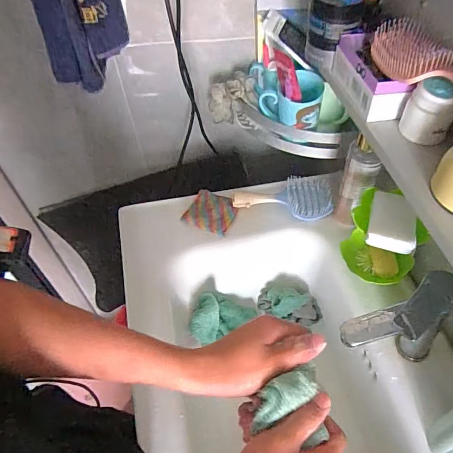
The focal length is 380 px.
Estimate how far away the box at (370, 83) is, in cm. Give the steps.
Endpoints: (338, 44), (399, 117)
Physical size ≈ 12.0 cm
Size in pixels = √((399 - 338)² + (117 - 44)²) = 95 px
Depth = focal length · physical size / size in pixels = 380 · 12.0 / 95 = 48.0 cm
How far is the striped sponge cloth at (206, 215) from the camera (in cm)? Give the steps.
Endpoints: (189, 204), (234, 220)
Physical size ≈ 8.9 cm
Size in pixels = √((234 - 189)² + (220 - 204)²) = 48 px
Depth = focal length · physical size / size in pixels = 380 · 8.9 / 48 = 70.5 cm
